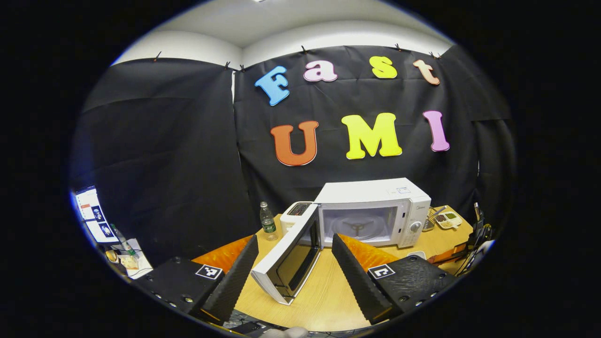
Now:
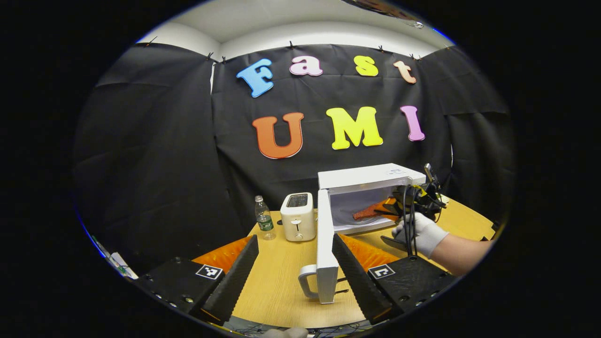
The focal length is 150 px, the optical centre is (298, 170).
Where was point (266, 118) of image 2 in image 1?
[283, 126]
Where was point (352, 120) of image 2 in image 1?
[369, 128]
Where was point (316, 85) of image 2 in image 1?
[331, 91]
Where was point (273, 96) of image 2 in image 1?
[289, 103]
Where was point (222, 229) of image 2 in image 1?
[238, 225]
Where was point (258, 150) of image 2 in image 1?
[276, 157]
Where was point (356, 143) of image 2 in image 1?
[372, 153]
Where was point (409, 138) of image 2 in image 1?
[431, 148]
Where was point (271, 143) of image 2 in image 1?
[287, 151]
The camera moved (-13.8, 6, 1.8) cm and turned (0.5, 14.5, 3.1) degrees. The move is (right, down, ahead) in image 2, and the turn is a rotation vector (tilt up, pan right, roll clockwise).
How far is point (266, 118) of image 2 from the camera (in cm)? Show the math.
Match in image 1: (283, 126)
Lens distortion: too large to triangulate
Depth ≈ 81.1 cm
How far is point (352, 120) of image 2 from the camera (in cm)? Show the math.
Match in image 1: (369, 128)
Lens distortion: too large to triangulate
Depth ≈ 82.5 cm
